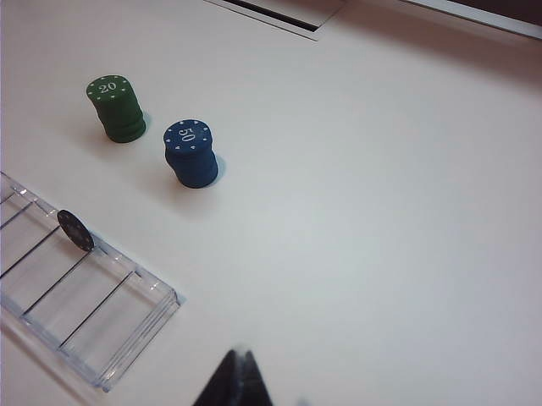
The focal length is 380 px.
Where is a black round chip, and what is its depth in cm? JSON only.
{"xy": [75, 229], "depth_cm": 29.8}
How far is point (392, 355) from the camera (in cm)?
26.4
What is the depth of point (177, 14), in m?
0.53
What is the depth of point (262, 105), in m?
0.42
